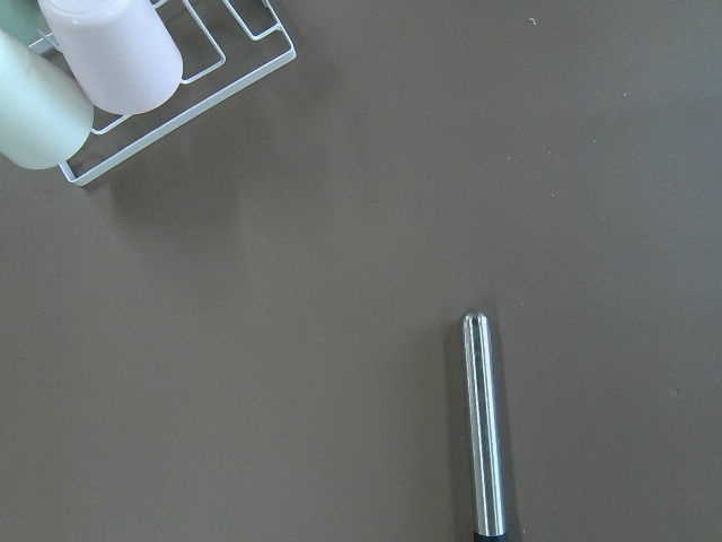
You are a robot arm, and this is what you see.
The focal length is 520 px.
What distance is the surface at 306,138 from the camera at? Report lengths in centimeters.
~46.3 centimeters
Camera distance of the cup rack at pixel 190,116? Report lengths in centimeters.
~46.8 centimeters
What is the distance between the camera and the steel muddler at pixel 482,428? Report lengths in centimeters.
~41.8 centimeters
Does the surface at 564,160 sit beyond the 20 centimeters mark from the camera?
Yes
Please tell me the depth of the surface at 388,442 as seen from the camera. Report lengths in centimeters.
~43.8 centimeters
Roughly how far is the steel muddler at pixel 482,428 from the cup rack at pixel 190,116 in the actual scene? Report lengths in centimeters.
~36.6 centimeters
